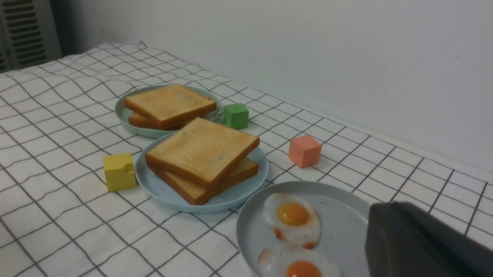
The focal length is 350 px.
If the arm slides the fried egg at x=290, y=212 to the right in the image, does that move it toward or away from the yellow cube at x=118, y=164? away from
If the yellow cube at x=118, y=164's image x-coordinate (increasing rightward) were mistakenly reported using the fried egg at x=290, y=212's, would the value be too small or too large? too large
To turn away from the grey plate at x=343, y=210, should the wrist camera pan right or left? left
